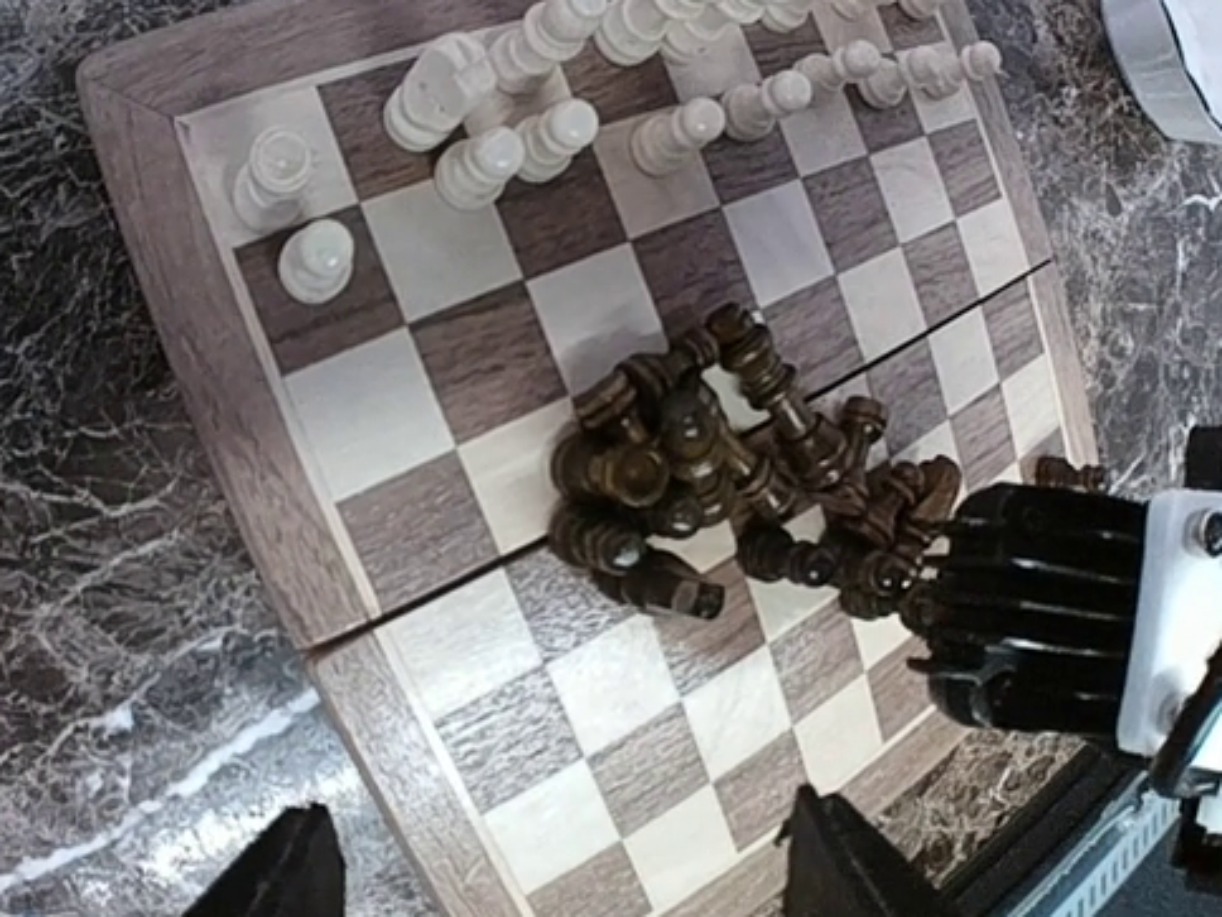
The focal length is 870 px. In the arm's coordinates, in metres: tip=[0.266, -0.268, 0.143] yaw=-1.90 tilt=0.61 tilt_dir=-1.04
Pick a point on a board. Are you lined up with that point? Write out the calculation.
Board: pixel (584, 764)
Where the gripper would land, going straight down: (370, 644)
Gap right in the image: about 0.053 m
Gap up in the image: about -0.039 m
Image right, in the arm's axes = (cos(yaw), sin(yaw)) = (cos(-1.90), sin(-1.90)) = (-0.323, -0.946)
Image up, in the arm's axes = (-sin(yaw), cos(yaw)) = (0.946, -0.323)
Move = gap right * image right + gap up * image up = 0.053 * (-0.323, -0.946) + (-0.039) * (0.946, -0.323) = (-0.054, -0.038) m
Target = tip + move = (0.266, -0.268) + (-0.054, -0.038) = (0.212, -0.306) m
Length of the move = sqrt((-0.054)^2 + (-0.038)^2) = 0.066 m
Lined up (within 0.02 m)? 0.066 >= 0.02, so no
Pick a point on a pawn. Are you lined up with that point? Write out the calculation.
Pawn: pixel (670, 137)
Where the gripper would land, going straight down: (370, 644)
Gap right in the image: about 0.073 m
Gap up in the image: about 0.119 m
Image right, in the arm's axes = (cos(yaw), sin(yaw)) = (cos(-1.90), sin(-1.90)) = (-0.323, -0.946)
Image up, in the arm's axes = (-sin(yaw), cos(yaw)) = (0.946, -0.323)
Move = gap right * image right + gap up * image up = 0.073 * (-0.323, -0.946) + 0.119 * (0.946, -0.323) = (0.089, -0.107) m
Target = tip + move = (0.266, -0.268) + (0.089, -0.107) = (0.355, -0.375) m
Length of the move = sqrt(0.089^2 + (-0.107)^2) = 0.139 m
Lined up (within 0.02 m)? 0.139 >= 0.02, so no
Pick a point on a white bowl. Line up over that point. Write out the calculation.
White bowl: pixel (1162, 49)
Where the gripper would land, going straight down: (370, 644)
Gap right in the image: about 0.365 m
Gap up in the image: about 0.218 m
Image right, in the arm's axes = (cos(yaw), sin(yaw)) = (cos(-1.90), sin(-1.90)) = (-0.323, -0.946)
Image up, in the arm's axes = (-sin(yaw), cos(yaw)) = (0.946, -0.323)
Move = gap right * image right + gap up * image up = 0.365 * (-0.323, -0.946) + 0.218 * (0.946, -0.323) = (0.088, -0.416) m
Target = tip + move = (0.266, -0.268) + (0.088, -0.416) = (0.354, -0.684) m
Length of the move = sqrt(0.088^2 + (-0.416)^2) = 0.425 m
Lined up before the move (within 0.02 m)? 0.425 >= 0.02, so no
